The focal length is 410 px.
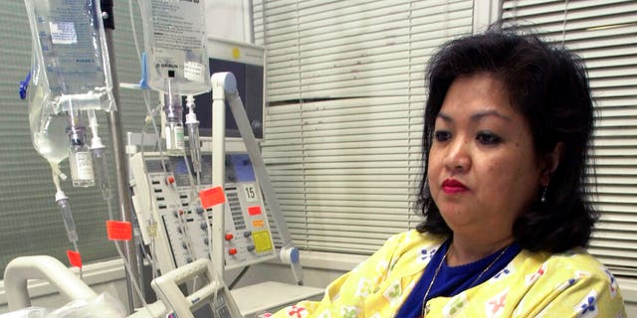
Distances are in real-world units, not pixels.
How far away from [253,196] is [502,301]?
1.39 meters

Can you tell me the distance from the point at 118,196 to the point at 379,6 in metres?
1.55

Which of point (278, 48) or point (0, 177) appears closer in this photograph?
point (0, 177)

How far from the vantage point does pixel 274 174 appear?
2.54 m

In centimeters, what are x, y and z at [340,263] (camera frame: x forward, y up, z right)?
(226, -58, 12)

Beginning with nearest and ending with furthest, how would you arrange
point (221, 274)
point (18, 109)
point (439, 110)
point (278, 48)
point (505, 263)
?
1. point (505, 263)
2. point (439, 110)
3. point (221, 274)
4. point (18, 109)
5. point (278, 48)

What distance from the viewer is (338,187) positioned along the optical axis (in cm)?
232

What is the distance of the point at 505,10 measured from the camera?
1.85m

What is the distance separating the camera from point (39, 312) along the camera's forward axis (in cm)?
77

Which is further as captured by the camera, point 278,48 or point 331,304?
point 278,48

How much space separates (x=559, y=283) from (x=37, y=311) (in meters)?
1.03

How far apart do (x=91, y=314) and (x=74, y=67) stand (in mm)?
680

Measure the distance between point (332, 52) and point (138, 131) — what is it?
1.11 metres

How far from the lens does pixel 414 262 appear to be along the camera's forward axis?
1.20 metres

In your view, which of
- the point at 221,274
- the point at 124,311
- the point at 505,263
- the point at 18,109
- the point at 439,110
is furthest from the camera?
the point at 18,109

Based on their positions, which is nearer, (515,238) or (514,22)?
(515,238)

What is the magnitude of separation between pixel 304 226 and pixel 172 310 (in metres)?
1.46

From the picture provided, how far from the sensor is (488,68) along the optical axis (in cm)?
99

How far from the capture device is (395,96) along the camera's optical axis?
7.00ft

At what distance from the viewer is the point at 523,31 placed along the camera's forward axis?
109cm

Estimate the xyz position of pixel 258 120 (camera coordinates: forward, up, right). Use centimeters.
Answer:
(216, 20, -32)

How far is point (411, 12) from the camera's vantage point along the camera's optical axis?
6.74 feet

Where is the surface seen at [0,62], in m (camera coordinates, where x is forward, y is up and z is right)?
(1.68, 0.40, -1.31)
